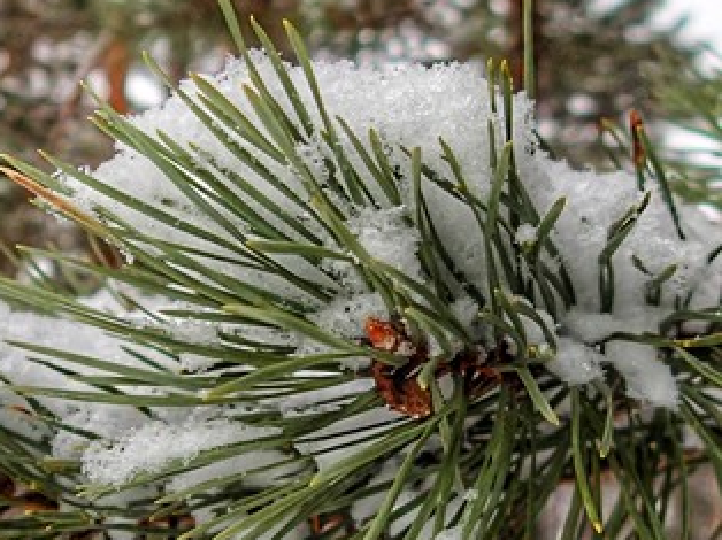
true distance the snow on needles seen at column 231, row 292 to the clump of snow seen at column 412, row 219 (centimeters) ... 2.9
